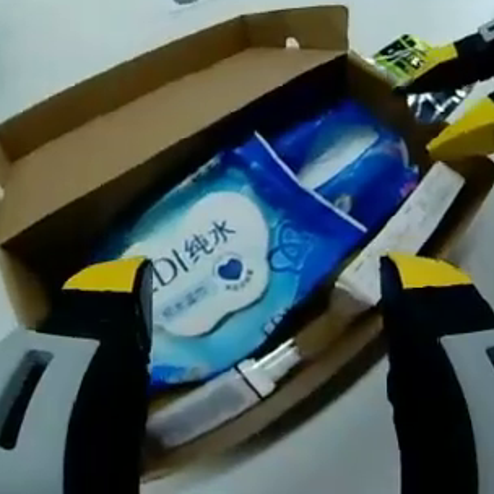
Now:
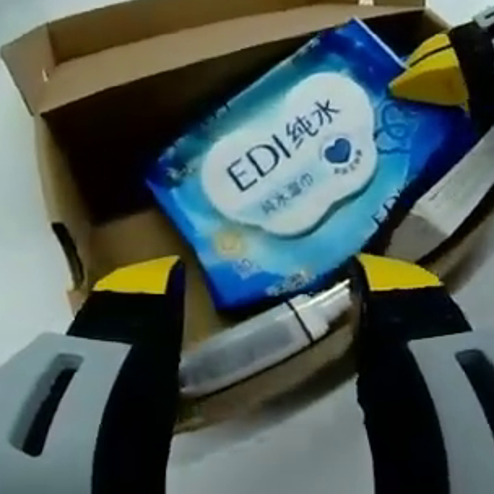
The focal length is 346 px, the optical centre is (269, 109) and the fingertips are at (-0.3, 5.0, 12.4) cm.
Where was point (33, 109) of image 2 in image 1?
out of view
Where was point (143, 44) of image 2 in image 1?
[87, 130]
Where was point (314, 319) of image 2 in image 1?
[260, 380]
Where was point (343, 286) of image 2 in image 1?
[285, 347]
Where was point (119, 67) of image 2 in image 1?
[62, 173]
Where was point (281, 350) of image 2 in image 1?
[238, 406]
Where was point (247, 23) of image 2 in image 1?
[176, 94]
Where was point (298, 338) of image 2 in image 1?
[249, 397]
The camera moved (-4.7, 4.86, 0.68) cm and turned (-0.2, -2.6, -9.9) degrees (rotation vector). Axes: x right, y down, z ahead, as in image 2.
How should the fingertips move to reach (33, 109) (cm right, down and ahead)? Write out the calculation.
In image 1: out of view, so can't triangulate
Estimated depth ≈ 14.4 cm
Right of the camera ≈ -11.9 cm
Down from the camera ≈ 0.0 cm
Offset = (right, down, depth) - fingertips = (-11.9, 0.0, 14.4) - (-0.3, 5.0, 12.4) = (-11.6, -5.0, 2.0) cm
Would closing now pinch that exact spot? no
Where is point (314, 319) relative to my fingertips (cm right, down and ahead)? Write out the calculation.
In image 1: (260, 380)
Lens distortion: too large to triangulate
Estimated depth ≈ 15.5 cm
Right of the camera ≈ 2.3 cm
Down from the camera ≈ 10.9 cm
Offset = (right, down, depth) - fingertips = (2.3, 10.9, 15.5) - (-0.3, 5.0, 12.4) = (2.6, 5.9, 3.1) cm
Would closing now pinch that exact spot? no
